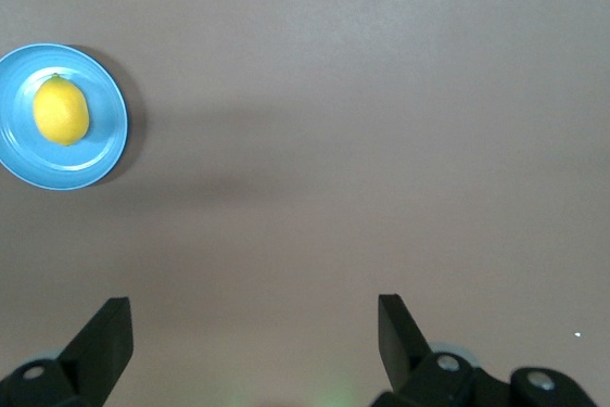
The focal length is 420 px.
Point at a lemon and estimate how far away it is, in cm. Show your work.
Pixel: (60, 109)
Endpoints: (40, 132), (81, 92)
Size in the image = sqrt((81 - 40)^2 + (132 - 92)^2) = 57 px
Physical size ≈ 7.1 cm
Depth = focal length * physical size / size in the image = 420 * 7.1 / 57 = 52.3 cm
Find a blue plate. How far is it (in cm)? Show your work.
Pixel: (48, 165)
Endpoints: (53, 45), (53, 189)
Size in the image = 189 - 45 = 144 px
Physical size ≈ 19.4 cm
Depth = focal length * physical size / size in the image = 420 * 19.4 / 144 = 56.6 cm
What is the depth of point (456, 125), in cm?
57.4
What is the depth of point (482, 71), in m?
0.558
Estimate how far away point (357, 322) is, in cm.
63.8
